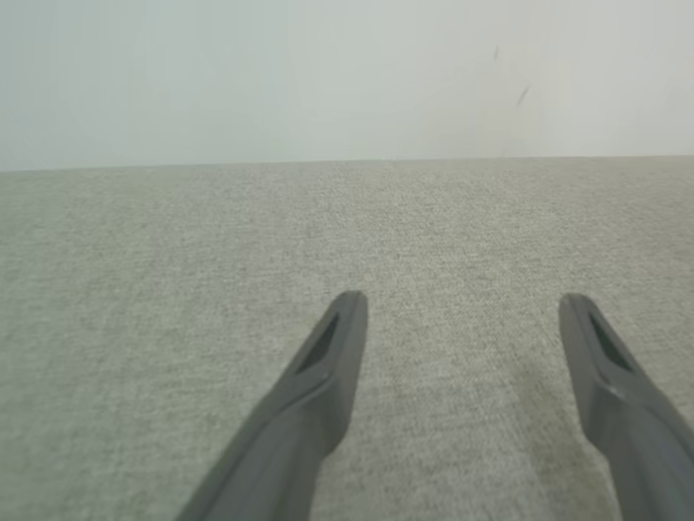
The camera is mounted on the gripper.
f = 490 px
Question: I need to know which of point (x=114, y=182) and point (x=281, y=152) is farther from the camera.
Answer: point (x=281, y=152)

Question: Say the depth of point (x=331, y=413). In inches, please. A rough figure will do.
Answer: 3

Question: point (x=71, y=339) or point (x=365, y=490) nearer to camera
Answer: point (x=365, y=490)

Question: How long would a straight line from point (x=114, y=182) to point (x=71, y=339) be? In inches, please. A rough figure will do.
Answer: 5

Question: Tell me how far into the scene point (x=691, y=188) sits, measured from the camera. In inches, please. A rough figure will do.
Answer: 9

Question: Point (x=282, y=483) is how far from the camera? In inches, please. A rough figure will do.
Answer: 3

